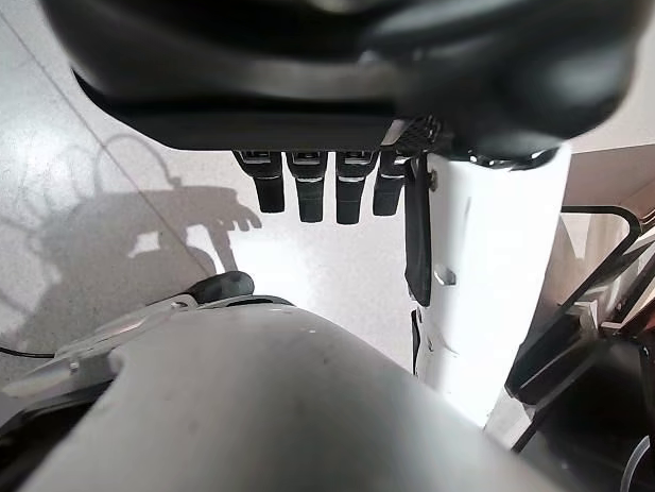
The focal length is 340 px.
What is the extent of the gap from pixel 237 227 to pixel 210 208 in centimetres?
5.2

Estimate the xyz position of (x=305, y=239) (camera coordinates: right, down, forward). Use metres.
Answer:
(-0.039, -0.011, 0.614)

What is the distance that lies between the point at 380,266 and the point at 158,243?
0.383 m

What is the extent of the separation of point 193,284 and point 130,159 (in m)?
0.218

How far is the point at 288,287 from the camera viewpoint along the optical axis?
607mm

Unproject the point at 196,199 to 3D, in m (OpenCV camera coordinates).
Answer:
(-0.213, -0.076, 0.570)

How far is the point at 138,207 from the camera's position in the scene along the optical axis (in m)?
0.549

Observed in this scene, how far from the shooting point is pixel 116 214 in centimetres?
54.1

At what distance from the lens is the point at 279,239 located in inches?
23.72

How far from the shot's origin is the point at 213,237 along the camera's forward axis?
57.6 cm

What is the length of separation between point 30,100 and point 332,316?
574 millimetres

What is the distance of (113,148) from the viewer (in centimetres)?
54.0

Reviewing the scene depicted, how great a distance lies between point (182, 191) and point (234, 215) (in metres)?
0.089

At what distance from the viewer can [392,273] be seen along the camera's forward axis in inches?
25.87

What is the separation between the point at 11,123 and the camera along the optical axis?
0.506 meters

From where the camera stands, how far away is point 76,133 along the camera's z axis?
52.8 cm

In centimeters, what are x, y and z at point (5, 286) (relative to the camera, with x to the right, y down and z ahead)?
(-46.7, 5.9, 51.0)

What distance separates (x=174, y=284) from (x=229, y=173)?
202 mm
